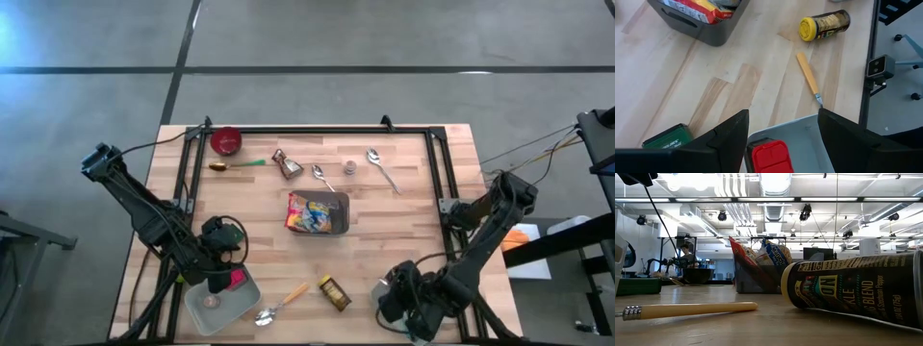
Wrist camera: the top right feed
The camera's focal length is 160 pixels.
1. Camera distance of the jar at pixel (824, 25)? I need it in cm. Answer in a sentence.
The distance between the lens and the jar at pixel (824, 25) is 32.3 cm.
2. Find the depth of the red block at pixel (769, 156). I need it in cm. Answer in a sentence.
Looking through the camera, the red block at pixel (769, 156) is about 19.6 cm away.
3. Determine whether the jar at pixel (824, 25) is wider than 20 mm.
yes
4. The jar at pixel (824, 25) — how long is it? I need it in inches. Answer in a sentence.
Based on the photo, the length of the jar at pixel (824, 25) is estimated at 4.6 in.
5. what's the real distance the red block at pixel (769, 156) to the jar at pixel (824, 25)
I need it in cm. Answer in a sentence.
From the red block at pixel (769, 156) to the jar at pixel (824, 25) it is 27.6 cm.
